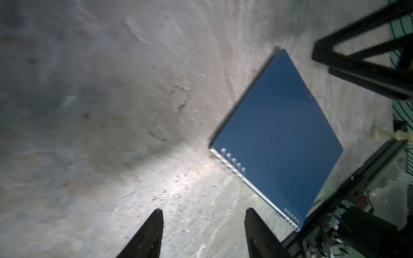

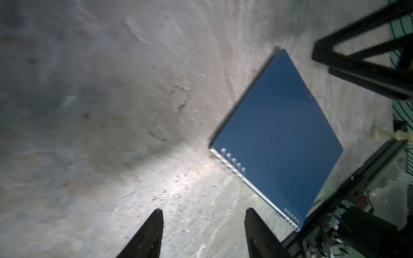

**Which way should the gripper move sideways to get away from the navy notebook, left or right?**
Left.

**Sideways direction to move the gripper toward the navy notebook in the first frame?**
Right.

